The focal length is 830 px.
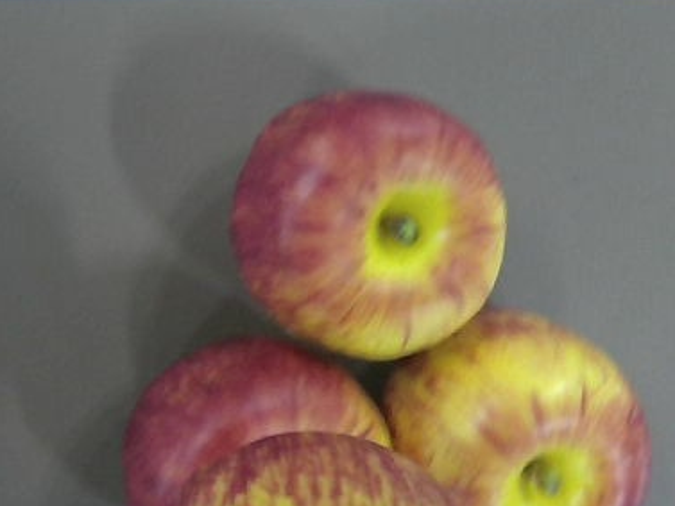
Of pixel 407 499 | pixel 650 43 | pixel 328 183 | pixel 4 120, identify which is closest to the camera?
pixel 407 499

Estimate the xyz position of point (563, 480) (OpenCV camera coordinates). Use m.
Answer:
(0.061, 0.062, 0.239)

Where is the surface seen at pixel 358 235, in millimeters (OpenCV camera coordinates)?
(5, -5, 210)

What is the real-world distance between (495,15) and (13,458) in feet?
0.675

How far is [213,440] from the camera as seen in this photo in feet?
0.690

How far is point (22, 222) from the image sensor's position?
234 mm

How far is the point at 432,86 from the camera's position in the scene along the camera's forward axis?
27.1 centimetres

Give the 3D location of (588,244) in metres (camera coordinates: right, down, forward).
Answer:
(0.086, -0.003, 0.299)

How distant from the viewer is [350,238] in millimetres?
209

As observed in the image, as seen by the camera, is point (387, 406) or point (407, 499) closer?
point (407, 499)

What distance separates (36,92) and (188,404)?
9.9 cm

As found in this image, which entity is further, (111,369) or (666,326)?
(666,326)

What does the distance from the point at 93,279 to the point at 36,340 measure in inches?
0.96

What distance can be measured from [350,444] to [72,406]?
12.9cm

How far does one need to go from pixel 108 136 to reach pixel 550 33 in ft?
0.493

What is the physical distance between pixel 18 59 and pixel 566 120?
0.179m

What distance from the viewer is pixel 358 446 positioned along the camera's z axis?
0.148m

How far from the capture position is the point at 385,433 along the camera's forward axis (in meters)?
0.236

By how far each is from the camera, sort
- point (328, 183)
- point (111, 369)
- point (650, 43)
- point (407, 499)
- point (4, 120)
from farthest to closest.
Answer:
point (650, 43), point (111, 369), point (4, 120), point (328, 183), point (407, 499)

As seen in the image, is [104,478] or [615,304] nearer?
[104,478]

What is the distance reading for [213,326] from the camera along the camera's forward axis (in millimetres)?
257

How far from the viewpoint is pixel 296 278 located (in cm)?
20.9

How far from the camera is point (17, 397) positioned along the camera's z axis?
0.789ft
